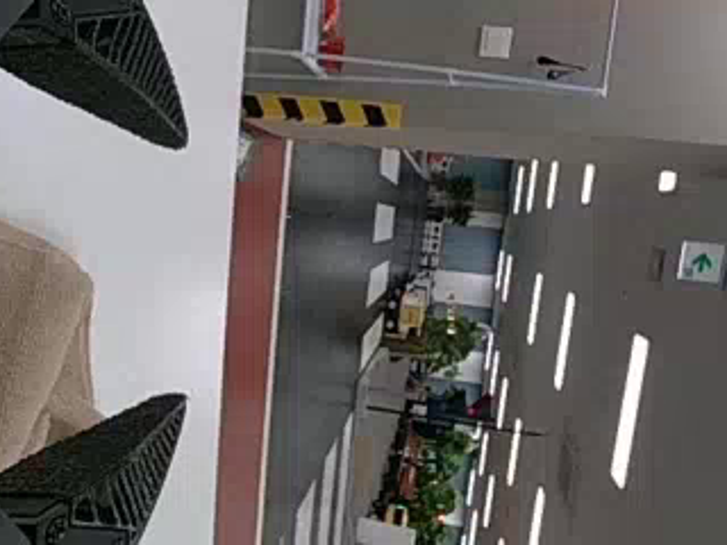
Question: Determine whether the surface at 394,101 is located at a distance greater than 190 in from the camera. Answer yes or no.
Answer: no

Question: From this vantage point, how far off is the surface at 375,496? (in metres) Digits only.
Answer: 10.432

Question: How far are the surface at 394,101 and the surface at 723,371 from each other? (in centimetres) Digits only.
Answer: 238.4

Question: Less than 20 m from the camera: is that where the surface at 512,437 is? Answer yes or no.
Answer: yes

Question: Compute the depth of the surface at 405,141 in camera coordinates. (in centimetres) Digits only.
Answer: 255.7

